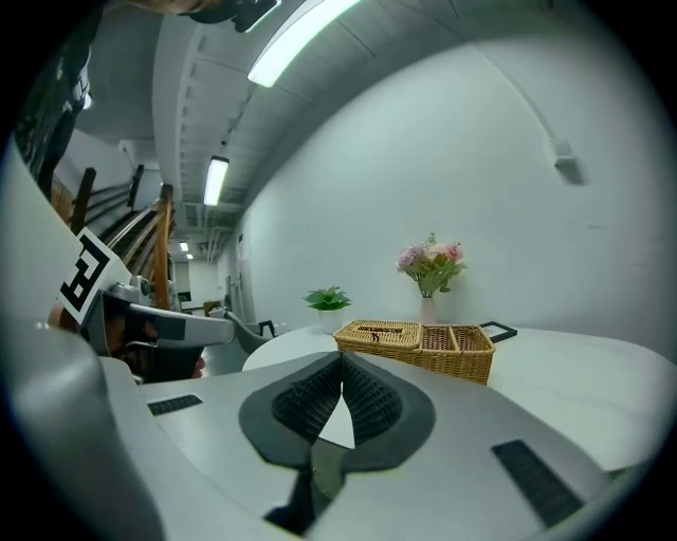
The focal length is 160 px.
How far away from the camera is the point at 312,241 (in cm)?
113.6

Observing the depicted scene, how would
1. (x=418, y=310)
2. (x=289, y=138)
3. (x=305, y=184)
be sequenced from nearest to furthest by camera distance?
(x=418, y=310) < (x=305, y=184) < (x=289, y=138)

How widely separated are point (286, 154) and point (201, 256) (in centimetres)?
434.2

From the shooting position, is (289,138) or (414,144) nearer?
(414,144)

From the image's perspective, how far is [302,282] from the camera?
4.177 feet

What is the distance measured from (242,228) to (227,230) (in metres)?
1.26

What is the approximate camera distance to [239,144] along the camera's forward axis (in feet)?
5.03

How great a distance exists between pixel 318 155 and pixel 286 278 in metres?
1.09

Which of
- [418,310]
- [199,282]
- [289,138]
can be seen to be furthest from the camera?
[199,282]

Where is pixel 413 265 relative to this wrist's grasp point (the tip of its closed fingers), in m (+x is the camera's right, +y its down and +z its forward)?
(0.228, -0.076, 0.371)

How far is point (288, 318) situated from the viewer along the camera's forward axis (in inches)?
59.43

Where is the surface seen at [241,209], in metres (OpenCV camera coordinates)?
(-2.041, -1.286, 2.822)

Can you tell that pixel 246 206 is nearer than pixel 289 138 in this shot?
No

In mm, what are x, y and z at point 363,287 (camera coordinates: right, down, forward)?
(111, 79, 840)

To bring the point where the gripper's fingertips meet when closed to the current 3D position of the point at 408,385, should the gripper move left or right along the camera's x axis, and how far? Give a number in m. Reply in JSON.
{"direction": "right", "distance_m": 0.037}

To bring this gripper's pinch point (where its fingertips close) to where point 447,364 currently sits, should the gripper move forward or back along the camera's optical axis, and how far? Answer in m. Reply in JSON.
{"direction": "forward", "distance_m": 0.117}

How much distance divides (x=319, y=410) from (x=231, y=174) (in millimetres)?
3197

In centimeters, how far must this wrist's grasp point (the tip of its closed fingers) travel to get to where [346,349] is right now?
23.6

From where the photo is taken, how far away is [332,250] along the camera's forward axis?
992 mm

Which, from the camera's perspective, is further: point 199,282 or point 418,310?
point 199,282

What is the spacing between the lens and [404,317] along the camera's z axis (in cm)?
68.5

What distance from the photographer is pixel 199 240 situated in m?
3.48

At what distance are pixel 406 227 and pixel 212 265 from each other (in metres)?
5.39

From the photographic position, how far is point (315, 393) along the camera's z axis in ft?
0.25

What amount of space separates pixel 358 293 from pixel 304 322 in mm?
668

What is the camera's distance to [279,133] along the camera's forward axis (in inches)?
59.97

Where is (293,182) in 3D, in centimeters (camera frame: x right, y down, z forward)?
(-44.5, -82.8, 131.5)
